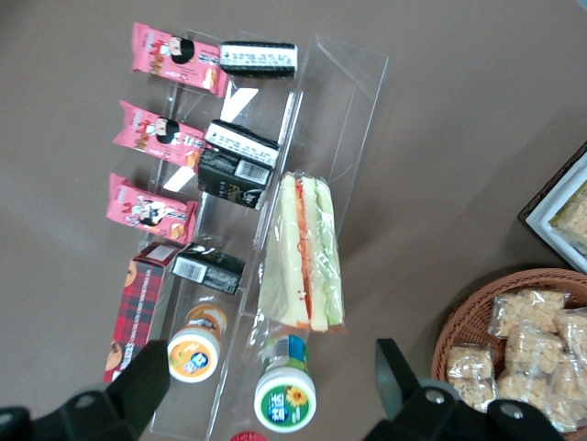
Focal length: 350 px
Prompt: How far ahead, along the approach direction, is the sandwich located at (300, 294) from the gripper fingers? Tell me briefly.
Response: Looks like 11.4cm.

Prompt: Gripper aimed at the sandwich located at (300, 294), within 1cm?
Response: no

